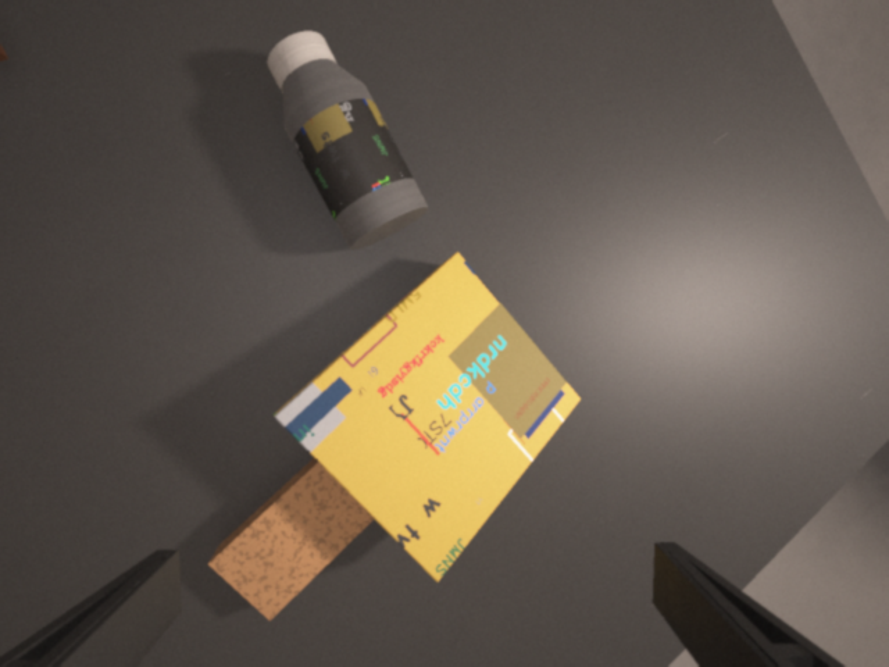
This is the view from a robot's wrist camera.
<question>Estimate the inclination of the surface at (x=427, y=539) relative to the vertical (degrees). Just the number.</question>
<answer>78</answer>
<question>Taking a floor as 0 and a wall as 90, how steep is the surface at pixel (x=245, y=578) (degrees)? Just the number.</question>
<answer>0</answer>
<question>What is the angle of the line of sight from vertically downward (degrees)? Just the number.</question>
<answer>13</answer>
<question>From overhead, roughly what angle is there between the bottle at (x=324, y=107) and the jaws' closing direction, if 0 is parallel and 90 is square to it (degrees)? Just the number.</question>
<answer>62</answer>
